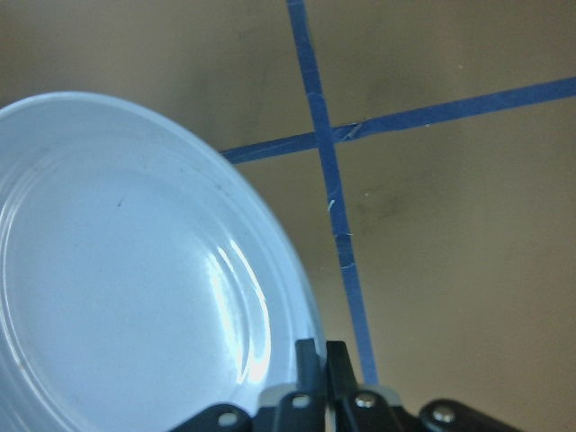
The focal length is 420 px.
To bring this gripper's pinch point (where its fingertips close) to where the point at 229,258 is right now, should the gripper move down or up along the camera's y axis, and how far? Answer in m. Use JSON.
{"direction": "up", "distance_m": 0.038}

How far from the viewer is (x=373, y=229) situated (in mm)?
263

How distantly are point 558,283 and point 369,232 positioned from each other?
0.115m

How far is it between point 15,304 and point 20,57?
17.5cm

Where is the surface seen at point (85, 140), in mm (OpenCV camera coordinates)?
(-86, -32, 175)

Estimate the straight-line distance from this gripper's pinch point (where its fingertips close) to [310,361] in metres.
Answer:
0.023

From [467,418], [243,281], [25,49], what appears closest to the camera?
[467,418]

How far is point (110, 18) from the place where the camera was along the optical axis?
10.35 inches

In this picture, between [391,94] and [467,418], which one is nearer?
[467,418]

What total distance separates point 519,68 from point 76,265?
9.81 inches

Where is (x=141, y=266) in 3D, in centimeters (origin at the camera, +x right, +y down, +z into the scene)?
(-6.9, 2.4, 19.6)

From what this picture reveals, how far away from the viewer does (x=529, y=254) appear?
247 millimetres

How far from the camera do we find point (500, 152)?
0.237 meters

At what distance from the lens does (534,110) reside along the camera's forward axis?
0.229 meters

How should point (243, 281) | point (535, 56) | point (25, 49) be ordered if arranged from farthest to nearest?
point (25, 49) > point (535, 56) > point (243, 281)

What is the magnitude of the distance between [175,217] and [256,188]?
91 millimetres

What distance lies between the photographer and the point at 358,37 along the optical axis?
0.778 feet

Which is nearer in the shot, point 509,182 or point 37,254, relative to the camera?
point 37,254

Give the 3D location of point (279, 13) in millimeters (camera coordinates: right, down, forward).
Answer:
(-6, -117, 242)

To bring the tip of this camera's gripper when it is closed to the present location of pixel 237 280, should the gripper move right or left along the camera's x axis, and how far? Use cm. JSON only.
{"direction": "left", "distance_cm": 3.6}

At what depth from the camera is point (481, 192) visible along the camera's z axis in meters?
0.244

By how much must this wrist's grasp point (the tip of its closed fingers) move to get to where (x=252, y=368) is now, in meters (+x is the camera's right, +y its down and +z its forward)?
(-0.029, 0.014, 0.037)

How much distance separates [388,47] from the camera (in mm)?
236

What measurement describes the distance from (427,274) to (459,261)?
0.021 meters

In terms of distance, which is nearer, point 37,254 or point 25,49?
point 37,254

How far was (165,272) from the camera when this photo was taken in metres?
0.196

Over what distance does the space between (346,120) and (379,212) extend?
60 millimetres
